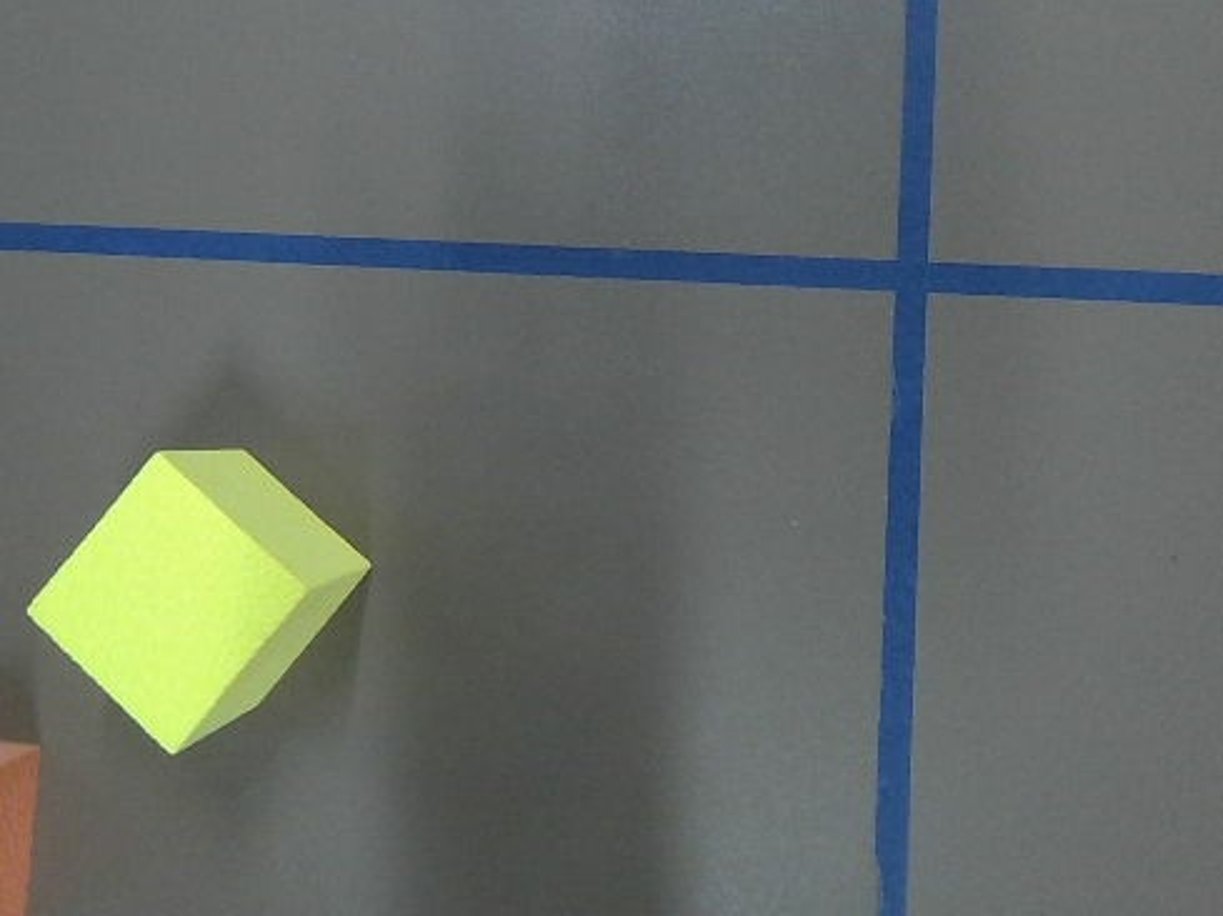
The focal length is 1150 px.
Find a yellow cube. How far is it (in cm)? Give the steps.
Location: (206, 576)
Edges: (107, 689), (287, 488)
Apparent span = √((287 − 107)² + (689 − 488)²) = 270 px
Physical span ≈ 8.1 cm
Distance = focal length × physical span / apparent span = 1150 × 8.1 / 270 = 34.5 cm
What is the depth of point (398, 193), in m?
0.40
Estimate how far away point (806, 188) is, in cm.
38.0
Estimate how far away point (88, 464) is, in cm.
39.9
